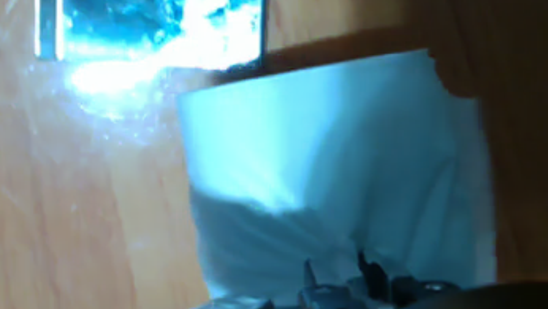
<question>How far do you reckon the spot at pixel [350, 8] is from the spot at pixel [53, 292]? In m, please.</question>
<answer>0.193m</answer>
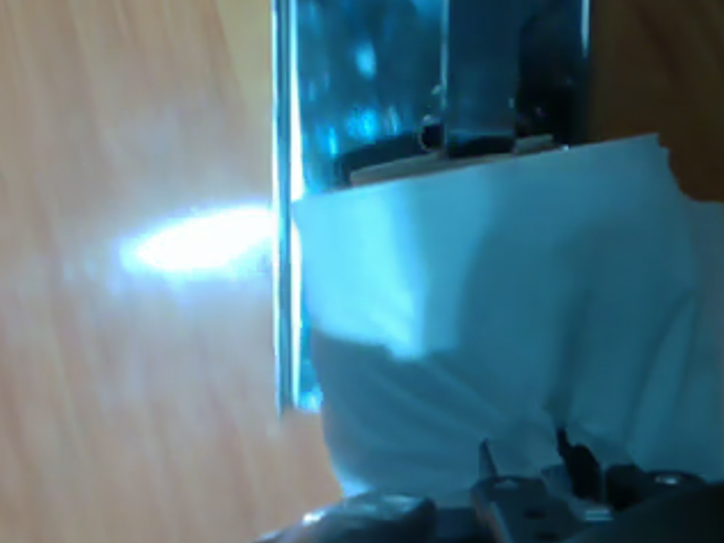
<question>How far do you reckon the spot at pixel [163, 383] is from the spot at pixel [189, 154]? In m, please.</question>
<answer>0.076m</answer>
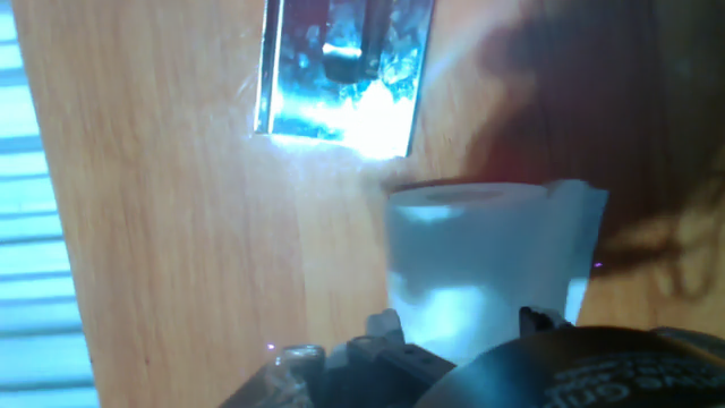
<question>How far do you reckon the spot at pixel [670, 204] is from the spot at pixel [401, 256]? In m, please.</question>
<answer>0.183m</answer>
